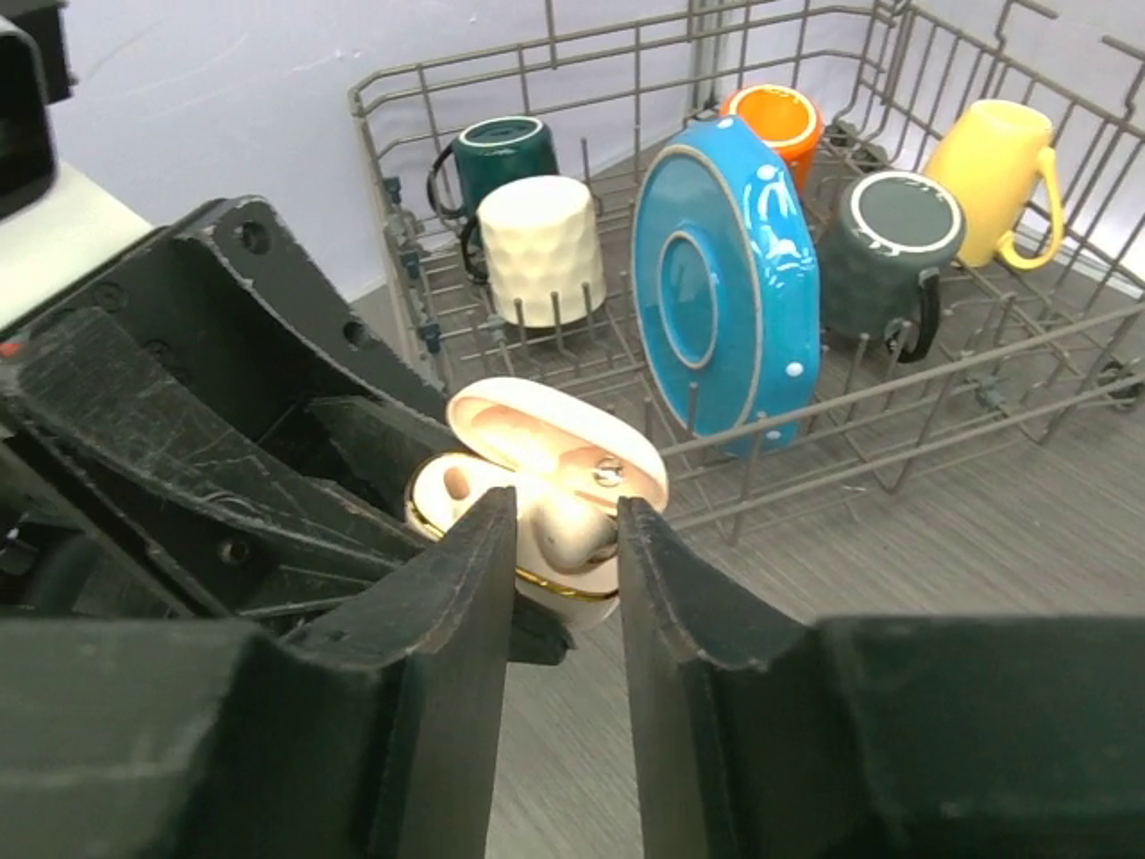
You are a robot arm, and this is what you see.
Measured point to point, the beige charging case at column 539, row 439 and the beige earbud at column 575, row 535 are 2.4cm apart.
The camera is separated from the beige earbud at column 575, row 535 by 14.6cm.
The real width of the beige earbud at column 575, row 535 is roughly 1.6cm.
